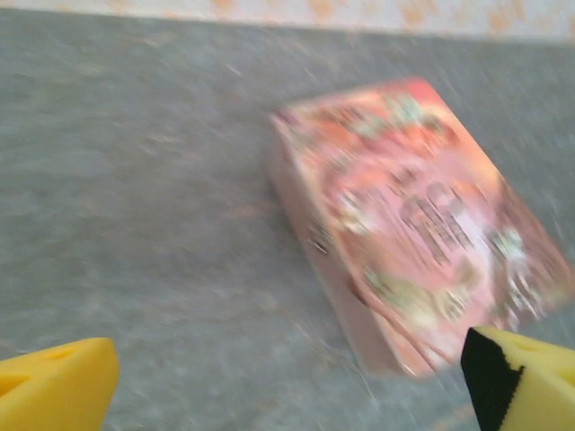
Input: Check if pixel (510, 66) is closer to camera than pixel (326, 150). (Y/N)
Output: N
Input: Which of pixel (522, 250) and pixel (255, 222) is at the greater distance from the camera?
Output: pixel (255, 222)
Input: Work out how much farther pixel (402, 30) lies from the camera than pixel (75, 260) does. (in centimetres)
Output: 22.4 cm
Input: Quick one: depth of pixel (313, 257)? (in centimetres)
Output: 33.5 cm
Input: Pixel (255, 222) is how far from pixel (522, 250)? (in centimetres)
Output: 23.8 cm
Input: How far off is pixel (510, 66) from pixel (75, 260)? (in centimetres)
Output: 64.3 cm
